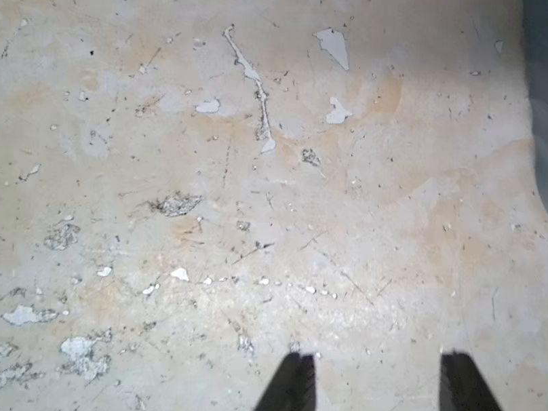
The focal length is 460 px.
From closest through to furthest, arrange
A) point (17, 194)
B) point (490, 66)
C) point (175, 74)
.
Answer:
point (490, 66), point (175, 74), point (17, 194)

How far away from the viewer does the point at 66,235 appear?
24.2 cm

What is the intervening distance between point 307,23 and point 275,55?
20 millimetres

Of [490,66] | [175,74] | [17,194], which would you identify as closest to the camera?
[490,66]

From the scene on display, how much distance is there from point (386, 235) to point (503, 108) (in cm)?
8.0

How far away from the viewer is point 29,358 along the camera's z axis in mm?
260

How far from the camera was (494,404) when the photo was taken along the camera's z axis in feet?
0.259

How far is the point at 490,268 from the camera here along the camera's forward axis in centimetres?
21.7

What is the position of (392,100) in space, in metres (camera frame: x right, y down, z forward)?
(0.056, -0.046, 0.203)

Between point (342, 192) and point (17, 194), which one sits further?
point (17, 194)

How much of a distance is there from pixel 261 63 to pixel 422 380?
167mm

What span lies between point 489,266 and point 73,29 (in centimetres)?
22.0

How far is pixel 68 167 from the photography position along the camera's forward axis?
0.766 ft

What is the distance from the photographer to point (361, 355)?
0.238m

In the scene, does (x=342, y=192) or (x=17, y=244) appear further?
(x=17, y=244)

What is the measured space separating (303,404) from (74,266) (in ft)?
0.585

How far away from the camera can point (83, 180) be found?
0.234 meters

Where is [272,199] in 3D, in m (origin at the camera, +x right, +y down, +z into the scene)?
(0.002, -0.004, 0.224)

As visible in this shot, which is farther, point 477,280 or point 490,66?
point 477,280

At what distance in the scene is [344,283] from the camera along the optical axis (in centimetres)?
23.0

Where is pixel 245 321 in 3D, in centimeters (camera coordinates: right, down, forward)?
(-1.0, 5.0, 24.1)

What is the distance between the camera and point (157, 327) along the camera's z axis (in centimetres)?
24.7

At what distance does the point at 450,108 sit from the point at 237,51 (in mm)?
102
